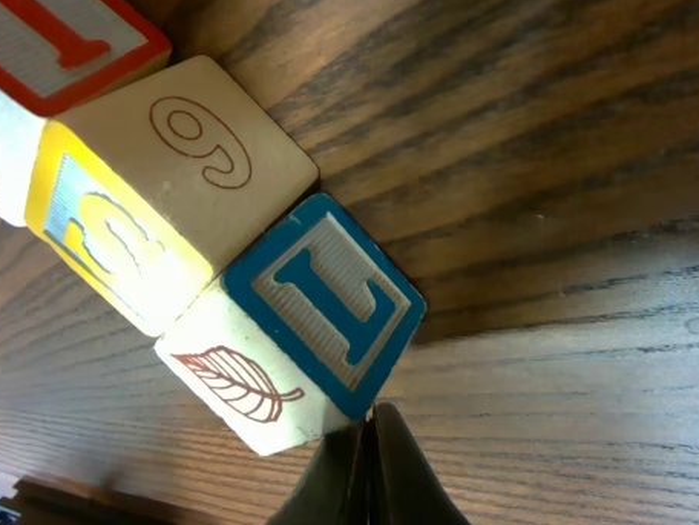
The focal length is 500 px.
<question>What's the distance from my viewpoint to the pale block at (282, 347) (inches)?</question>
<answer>2.9 in</answer>
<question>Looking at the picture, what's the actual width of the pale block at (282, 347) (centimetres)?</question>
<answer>4.2 cm</answer>
